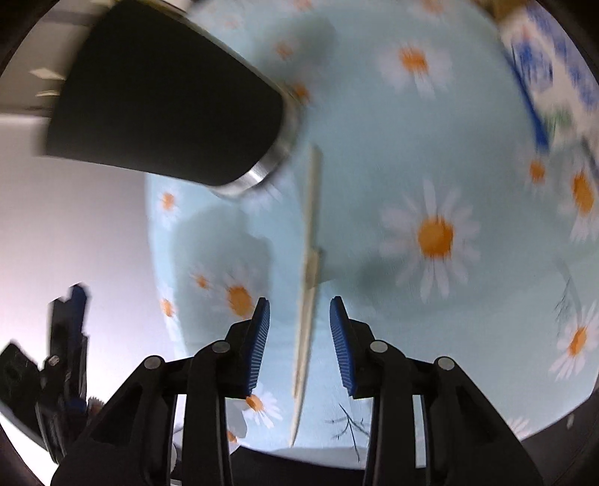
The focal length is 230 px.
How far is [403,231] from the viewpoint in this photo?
0.433 ft

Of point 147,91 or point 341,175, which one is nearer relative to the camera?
point 147,91

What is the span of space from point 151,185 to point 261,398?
0.311 m

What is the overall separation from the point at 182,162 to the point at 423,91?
17.3cm

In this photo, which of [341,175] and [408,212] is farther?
[341,175]

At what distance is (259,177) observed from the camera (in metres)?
0.176

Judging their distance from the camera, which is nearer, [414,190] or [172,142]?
[172,142]

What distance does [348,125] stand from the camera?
14.7cm

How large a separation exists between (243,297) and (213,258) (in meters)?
0.050

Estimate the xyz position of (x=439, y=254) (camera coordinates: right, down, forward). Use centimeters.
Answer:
(8.6, 0.4, 12.1)

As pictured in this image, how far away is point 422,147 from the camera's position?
0.123 metres

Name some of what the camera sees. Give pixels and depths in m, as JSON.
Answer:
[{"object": "chopsticks", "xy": [308, 284], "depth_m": 0.162}, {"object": "holder", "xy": [164, 97], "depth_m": 0.085}]

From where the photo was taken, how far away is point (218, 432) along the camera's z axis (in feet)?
0.134

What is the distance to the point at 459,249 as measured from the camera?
11.4cm

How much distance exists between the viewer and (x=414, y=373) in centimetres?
6.5

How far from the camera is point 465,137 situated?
107 millimetres

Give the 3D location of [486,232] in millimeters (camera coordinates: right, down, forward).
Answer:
(116, -9, 105)

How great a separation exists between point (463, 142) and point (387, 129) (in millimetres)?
54
